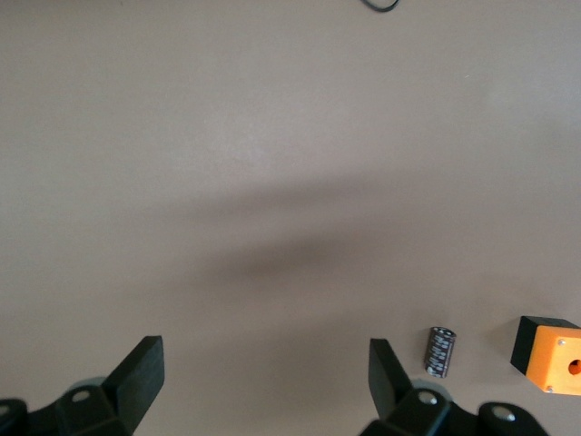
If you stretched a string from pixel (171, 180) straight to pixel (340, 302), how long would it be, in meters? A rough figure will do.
Around 0.27 meters, point to point.

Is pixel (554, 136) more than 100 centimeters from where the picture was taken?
No

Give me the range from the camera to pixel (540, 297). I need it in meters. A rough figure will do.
Looks like 0.50 meters.

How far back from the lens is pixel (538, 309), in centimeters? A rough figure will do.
Approximately 50 centimeters.

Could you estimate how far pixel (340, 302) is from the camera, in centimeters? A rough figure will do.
I'd say 48 centimeters.

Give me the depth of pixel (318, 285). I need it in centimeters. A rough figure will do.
Roughly 47 centimeters from the viewpoint.

